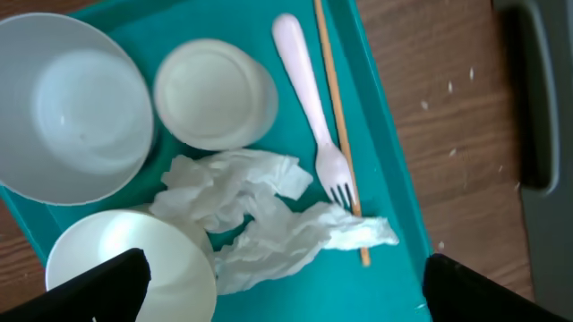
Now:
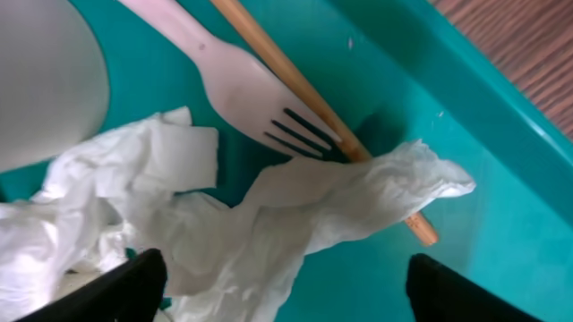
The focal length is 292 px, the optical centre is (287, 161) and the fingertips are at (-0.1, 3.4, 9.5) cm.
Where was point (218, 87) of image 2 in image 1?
[325, 162]
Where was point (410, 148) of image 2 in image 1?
[381, 220]
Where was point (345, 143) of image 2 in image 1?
[356, 206]
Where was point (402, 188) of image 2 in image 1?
[372, 234]
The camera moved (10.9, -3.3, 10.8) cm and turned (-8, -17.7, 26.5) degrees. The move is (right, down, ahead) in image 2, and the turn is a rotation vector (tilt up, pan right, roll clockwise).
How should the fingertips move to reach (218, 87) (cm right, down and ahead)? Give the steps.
Match in image 1: (325, 162)
Lens distortion: small
Corrected for the turn = (325, 162) rotated by (8, 17.7, -26.5) degrees = (408, 79)
Shift in x = 408 - 218 = 190 px
Pixels from centre = 408 - 287 = 121 px
Depth = (focal length * move right - pixels from centre * move ahead) / shift = (292 * 10.9 - 121 * 10.8) / 190 = (3182.8 - 1306.8) / 190 = 1876 / 190 = 9.9 cm
Right of the camera = (x - centre x) * depth / focal length = (218 - 287) * 9.9 / 292 = -2.3 cm
Down from the camera = (y - centre y) * depth / focal length = (87 - 161) * 9.9 / 292 = -2.5 cm
From the fingertips = (right, down, depth) - fingertips = (-2.3, -2.5, 9.9) - (-0.1, 3.4, 9.5) = (-2.2, -5.9, 0.4) cm
Is that point where the fingertips would close? no
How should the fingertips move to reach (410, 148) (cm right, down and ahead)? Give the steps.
Match in image 1: (381, 220)
Lens distortion: small
Corrected for the turn = (381, 220) rotated by (8, 17.7, -26.5) degrees = (502, 107)
Shift in x = 502 - 410 = 92 px
Pixels from centre = 502 - 287 = 215 px
Depth = (focal length * move right - pixels from centre * move ahead) / shift = (292 * 10.9 - 215 * 10.8) / 92 = (3182.8 - 2322) / 92 = 860.8 / 92 = 9.4 cm
Right of the camera = (x - centre x) * depth / focal length = (410 - 287) * 9.4 / 292 = 4.0 cm
Down from the camera = (y - centre y) * depth / focal length = (148 - 161) * 9.4 / 292 = -0.4 cm
From the fingertips = (right, down, depth) - fingertips = (4.0, -0.4, 9.4) - (-0.1, 3.4, 9.5) = (4.1, -3.8, -0.1) cm
Is that point where the fingertips would close? no
